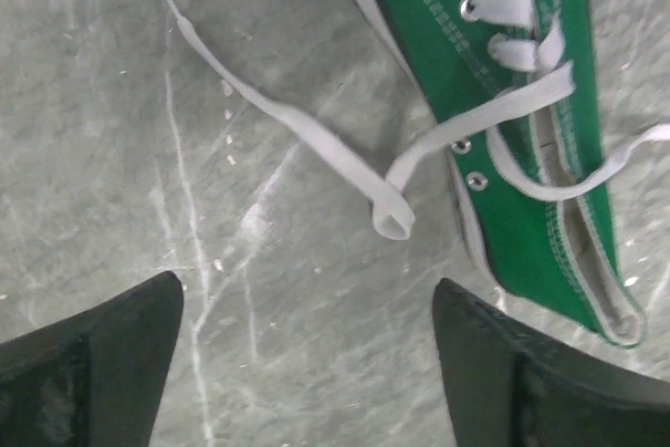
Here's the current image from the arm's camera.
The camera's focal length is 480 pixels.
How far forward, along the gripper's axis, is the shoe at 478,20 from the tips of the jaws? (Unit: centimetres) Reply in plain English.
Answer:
The shoe at 478,20 lies ahead of the gripper tips, along the gripper axis, by 7.6cm.
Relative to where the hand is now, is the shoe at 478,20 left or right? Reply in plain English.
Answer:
Measured against the claw, the shoe at 478,20 lies right.
